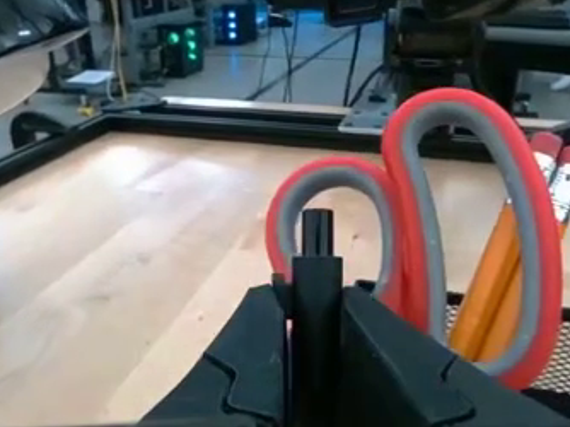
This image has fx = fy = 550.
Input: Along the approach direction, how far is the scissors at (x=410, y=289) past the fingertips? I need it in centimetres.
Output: 0.6
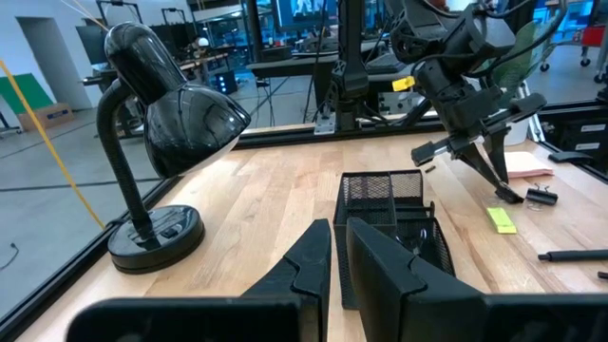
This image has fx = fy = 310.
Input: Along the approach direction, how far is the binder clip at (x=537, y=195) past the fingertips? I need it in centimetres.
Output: 28.9
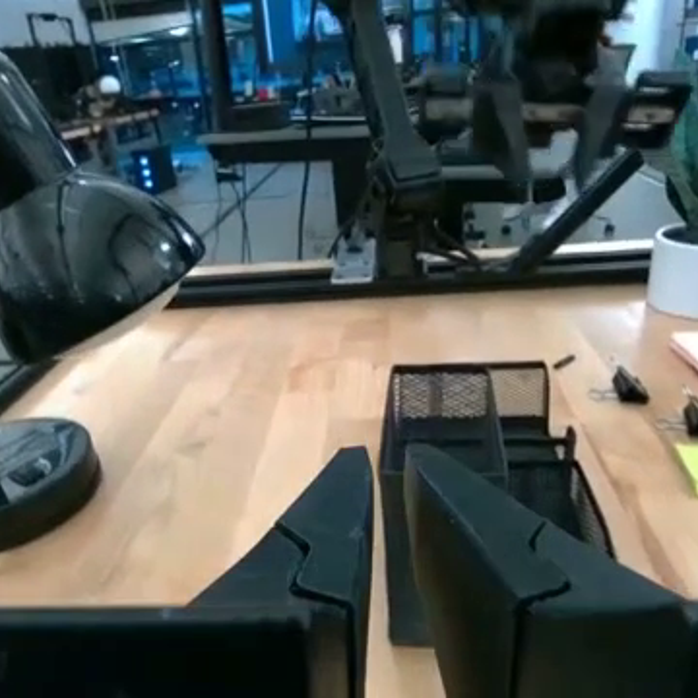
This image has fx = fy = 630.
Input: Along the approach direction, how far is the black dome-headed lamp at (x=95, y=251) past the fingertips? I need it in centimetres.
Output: 24.1
